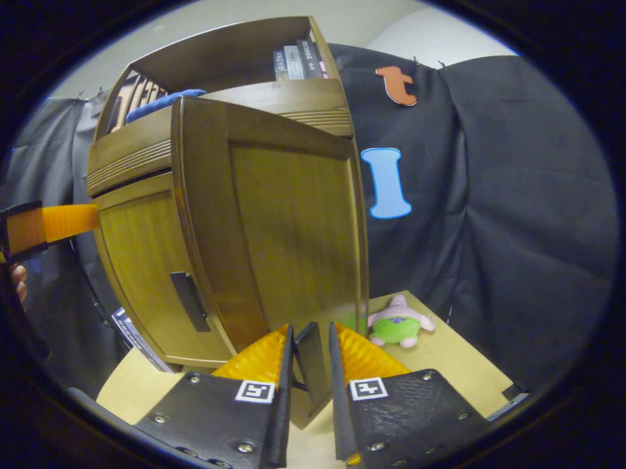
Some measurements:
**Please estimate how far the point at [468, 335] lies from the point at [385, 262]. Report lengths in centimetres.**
78.7 cm

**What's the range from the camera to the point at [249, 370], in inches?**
3.1 in

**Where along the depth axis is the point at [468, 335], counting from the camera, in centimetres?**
81.4 cm

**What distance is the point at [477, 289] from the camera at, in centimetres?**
79.0 cm

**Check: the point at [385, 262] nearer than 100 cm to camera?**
yep

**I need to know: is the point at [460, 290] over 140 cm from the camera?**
nope

